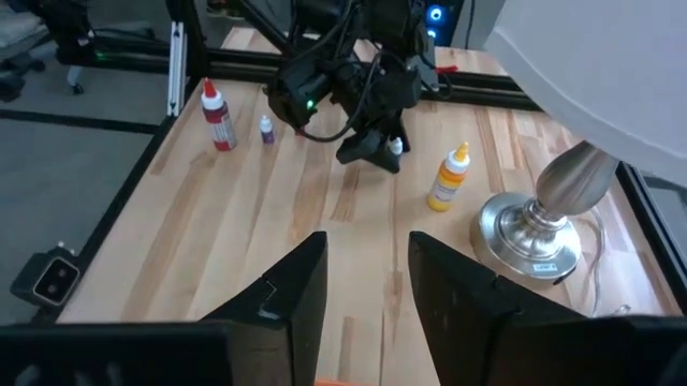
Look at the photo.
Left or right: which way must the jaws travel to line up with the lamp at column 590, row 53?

right

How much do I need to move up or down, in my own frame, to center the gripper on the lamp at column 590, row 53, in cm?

up: 6

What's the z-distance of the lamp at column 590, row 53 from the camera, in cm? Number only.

19

